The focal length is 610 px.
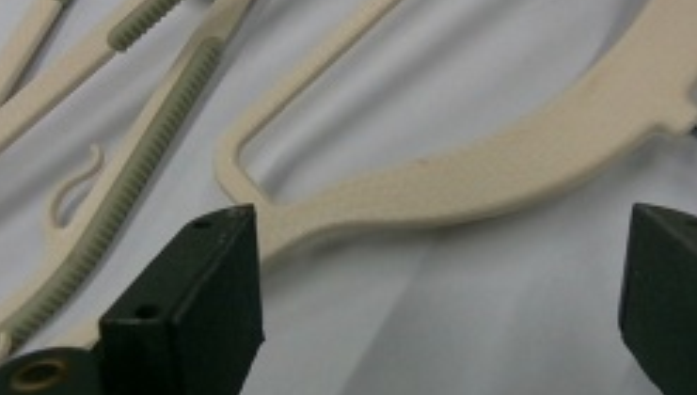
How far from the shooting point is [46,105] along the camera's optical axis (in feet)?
0.624

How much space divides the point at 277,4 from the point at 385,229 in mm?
88

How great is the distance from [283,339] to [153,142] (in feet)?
0.237

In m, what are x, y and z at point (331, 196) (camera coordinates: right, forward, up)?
(-0.004, 0.148, 0.000)

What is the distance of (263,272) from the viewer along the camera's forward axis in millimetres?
145

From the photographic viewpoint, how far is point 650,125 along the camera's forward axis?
12.7 centimetres

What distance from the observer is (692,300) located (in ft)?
0.250

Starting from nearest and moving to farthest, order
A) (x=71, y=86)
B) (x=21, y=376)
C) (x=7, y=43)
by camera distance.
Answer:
(x=21, y=376), (x=71, y=86), (x=7, y=43)

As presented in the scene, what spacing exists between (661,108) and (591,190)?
23 millimetres

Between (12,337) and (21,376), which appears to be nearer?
(21,376)

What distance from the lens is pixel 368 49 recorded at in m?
0.169

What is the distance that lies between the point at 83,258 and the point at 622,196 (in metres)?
0.131

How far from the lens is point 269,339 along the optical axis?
0.136 m

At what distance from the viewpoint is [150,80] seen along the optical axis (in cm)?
19.1

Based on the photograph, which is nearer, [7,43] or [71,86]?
[71,86]

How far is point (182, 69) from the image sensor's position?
0.183 meters

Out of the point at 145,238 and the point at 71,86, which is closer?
the point at 145,238

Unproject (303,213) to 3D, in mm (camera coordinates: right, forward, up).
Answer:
(-10, 148, -4)

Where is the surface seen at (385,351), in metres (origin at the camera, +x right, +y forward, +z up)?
(0.008, 0.126, -0.032)

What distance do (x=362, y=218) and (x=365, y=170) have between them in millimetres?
13

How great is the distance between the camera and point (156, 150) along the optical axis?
0.567 ft

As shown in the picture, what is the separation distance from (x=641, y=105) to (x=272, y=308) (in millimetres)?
93

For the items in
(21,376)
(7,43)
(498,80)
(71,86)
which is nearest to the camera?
(21,376)
